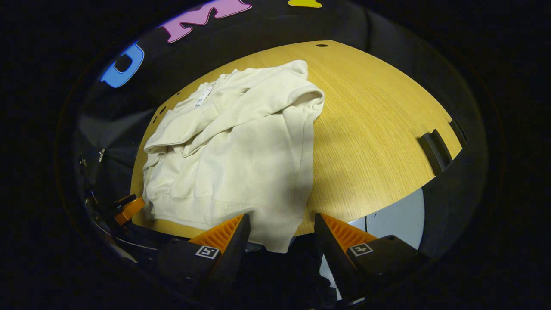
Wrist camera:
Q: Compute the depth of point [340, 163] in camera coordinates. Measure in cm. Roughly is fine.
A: Depth: 17 cm.
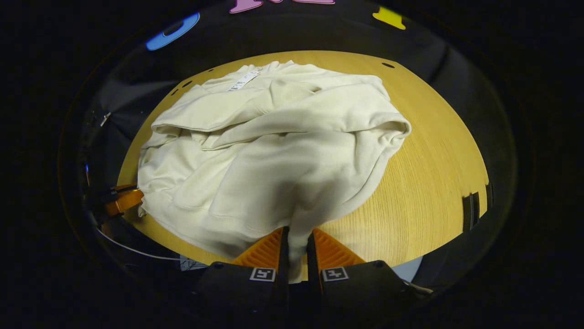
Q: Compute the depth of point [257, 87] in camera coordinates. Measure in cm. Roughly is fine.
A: Depth: 28 cm.
